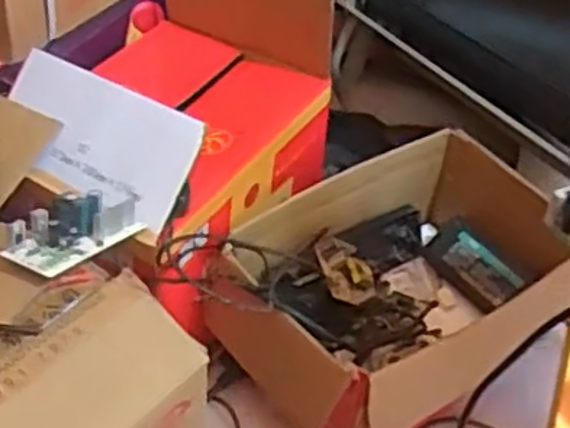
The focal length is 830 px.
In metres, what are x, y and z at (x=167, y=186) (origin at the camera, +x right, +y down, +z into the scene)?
(-0.125, -0.029, 0.888)

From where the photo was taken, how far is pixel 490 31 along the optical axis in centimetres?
123.9

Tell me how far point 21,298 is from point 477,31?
0.788m

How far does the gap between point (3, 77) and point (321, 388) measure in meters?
0.511

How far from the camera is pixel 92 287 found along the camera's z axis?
794 mm

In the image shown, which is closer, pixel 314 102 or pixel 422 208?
pixel 314 102

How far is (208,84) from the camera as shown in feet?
3.580

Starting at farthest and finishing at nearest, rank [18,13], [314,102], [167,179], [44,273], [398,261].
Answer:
[398,261], [314,102], [18,13], [167,179], [44,273]

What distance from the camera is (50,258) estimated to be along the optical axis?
0.792m

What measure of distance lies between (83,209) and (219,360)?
332 mm

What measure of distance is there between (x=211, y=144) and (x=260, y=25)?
21.5cm

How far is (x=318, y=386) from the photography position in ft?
3.017

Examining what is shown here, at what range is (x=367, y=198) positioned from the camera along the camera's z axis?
1156 millimetres

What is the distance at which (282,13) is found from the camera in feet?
3.598

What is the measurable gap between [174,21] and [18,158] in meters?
0.372

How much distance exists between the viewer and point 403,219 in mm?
1195

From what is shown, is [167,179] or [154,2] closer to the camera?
[167,179]

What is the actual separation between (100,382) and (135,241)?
0.190 meters

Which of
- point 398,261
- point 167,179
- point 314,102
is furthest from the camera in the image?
point 398,261

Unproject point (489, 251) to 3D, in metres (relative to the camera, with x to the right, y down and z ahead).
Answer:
(0.266, 0.047, 1.170)

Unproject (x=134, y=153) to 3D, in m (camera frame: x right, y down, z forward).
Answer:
(-0.164, -0.066, 0.900)

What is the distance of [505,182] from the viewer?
1190mm

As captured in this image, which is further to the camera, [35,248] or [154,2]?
[154,2]
